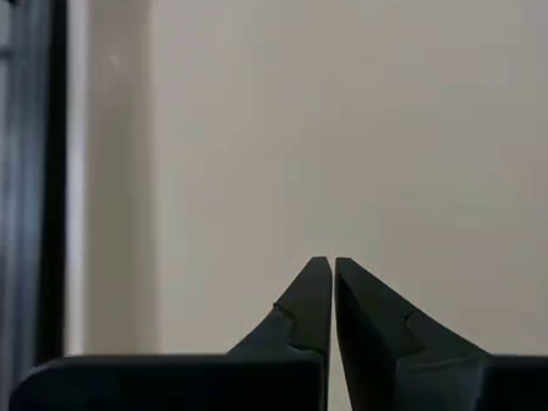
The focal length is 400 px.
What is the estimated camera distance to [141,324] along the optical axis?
20.1 centimetres

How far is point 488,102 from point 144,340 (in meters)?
0.190

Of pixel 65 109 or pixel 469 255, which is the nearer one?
pixel 469 255

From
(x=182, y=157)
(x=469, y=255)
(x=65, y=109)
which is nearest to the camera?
(x=469, y=255)

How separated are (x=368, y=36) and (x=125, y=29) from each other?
0.129 meters

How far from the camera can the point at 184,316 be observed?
194mm

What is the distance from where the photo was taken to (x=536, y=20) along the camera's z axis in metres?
0.147

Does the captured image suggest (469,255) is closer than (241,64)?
Yes

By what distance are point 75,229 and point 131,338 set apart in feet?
0.212

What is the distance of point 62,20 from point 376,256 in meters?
0.236

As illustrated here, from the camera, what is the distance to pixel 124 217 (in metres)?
0.207

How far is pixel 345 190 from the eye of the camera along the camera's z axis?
0.168 metres

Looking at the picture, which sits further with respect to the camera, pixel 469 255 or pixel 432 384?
pixel 469 255

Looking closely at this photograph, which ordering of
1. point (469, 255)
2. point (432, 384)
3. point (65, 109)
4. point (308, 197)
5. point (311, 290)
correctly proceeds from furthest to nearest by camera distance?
point (65, 109)
point (308, 197)
point (469, 255)
point (311, 290)
point (432, 384)

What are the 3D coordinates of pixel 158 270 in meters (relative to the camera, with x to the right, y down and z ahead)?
(-0.058, 0.033, 0.204)

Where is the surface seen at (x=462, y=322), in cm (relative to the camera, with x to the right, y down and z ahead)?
(7.1, 4.4, 14.2)

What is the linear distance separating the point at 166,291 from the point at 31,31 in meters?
0.188

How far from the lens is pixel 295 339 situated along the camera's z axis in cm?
6.3

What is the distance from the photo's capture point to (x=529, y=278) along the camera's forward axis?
0.135 m

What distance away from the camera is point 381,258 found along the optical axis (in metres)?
0.158

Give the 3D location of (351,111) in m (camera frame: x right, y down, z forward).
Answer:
(0.035, -0.041, 0.173)

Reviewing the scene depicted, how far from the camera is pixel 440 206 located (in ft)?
0.497

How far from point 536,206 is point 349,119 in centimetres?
8.2
